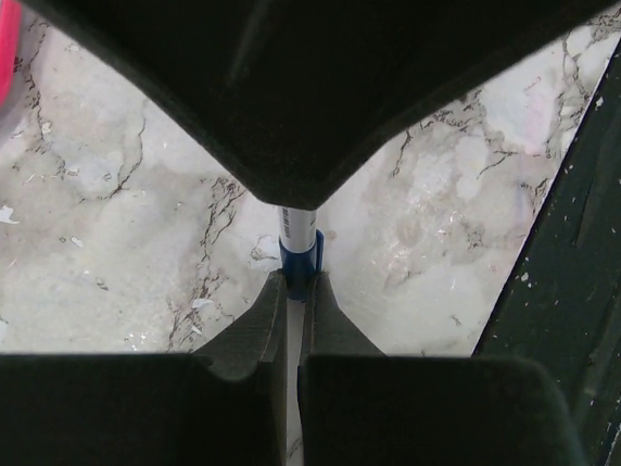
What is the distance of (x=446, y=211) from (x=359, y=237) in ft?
0.122

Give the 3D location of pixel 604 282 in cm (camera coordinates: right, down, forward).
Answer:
(12.1, 2.1, 17.1)

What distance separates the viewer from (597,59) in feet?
0.606

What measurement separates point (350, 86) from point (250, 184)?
2.8 cm

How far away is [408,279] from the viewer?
164mm

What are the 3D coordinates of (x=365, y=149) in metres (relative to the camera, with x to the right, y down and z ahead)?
(0.009, -0.013, 0.068)

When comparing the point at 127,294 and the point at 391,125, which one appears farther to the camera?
the point at 127,294

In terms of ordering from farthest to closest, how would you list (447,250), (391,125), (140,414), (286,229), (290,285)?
(447,250), (290,285), (286,229), (391,125), (140,414)

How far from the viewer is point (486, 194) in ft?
0.562

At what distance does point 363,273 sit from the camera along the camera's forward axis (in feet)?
0.532

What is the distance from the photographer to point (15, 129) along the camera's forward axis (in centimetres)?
15.7

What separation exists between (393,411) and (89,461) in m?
0.022

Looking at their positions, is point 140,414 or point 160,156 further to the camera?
point 160,156

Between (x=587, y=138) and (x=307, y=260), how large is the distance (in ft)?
0.462

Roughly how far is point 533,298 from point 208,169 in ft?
0.450

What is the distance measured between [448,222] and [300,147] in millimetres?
117

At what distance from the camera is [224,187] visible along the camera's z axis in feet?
0.530

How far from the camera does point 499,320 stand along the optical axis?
165 millimetres

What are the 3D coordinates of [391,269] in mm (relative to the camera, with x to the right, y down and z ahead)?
(31, 14, 163)

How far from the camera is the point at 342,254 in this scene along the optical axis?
0.533 ft

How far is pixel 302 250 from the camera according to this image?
0.121 meters

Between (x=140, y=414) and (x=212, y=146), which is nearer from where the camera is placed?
(x=140, y=414)

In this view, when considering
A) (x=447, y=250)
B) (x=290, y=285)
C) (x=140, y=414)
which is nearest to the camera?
(x=140, y=414)
